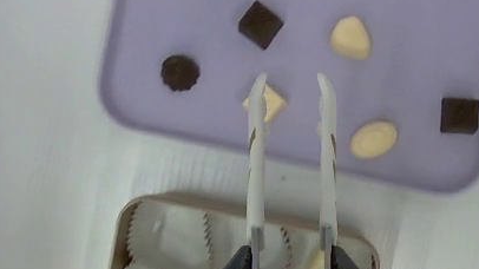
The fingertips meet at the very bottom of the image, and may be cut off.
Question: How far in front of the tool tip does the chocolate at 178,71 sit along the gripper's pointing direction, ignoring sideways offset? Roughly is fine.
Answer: 22 centimetres

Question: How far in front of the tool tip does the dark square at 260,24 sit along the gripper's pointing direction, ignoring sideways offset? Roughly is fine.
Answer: 24 centimetres

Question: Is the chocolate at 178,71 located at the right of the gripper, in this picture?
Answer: No

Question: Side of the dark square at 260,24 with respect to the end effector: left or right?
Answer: Left

